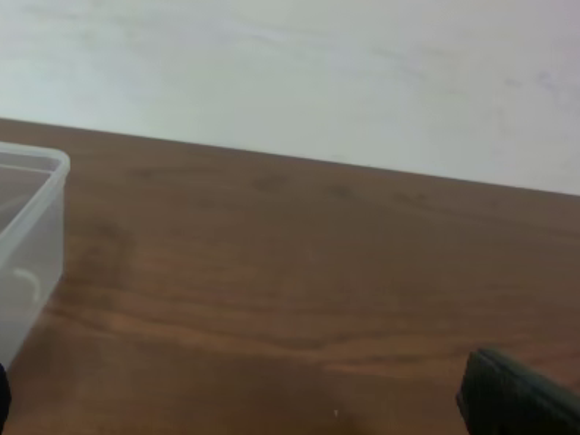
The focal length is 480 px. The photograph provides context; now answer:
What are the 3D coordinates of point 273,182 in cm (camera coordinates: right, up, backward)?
(-2.1, 4.0, -54.9)

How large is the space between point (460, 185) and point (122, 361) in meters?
0.48

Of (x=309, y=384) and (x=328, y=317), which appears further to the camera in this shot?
(x=328, y=317)

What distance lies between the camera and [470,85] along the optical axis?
0.56 meters

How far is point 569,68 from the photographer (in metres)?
0.55

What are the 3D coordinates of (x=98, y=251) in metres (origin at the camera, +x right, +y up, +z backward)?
(-0.163, -0.029, -0.387)

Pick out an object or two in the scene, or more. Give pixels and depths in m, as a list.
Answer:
- pale wall (277, 41): 0.524 m

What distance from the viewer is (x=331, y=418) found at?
0.29 meters

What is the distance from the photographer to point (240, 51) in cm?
52.9

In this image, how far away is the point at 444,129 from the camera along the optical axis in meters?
0.58

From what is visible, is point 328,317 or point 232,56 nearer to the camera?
point 328,317

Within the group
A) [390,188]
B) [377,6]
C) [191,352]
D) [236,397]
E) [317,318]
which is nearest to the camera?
[236,397]

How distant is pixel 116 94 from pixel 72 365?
366 millimetres

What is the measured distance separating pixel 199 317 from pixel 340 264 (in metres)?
0.15

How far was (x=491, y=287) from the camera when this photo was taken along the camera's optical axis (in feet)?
1.46

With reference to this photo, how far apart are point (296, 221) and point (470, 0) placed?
290 millimetres

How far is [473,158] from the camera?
23.97 inches

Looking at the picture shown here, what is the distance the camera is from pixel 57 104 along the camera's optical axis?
55.6 cm
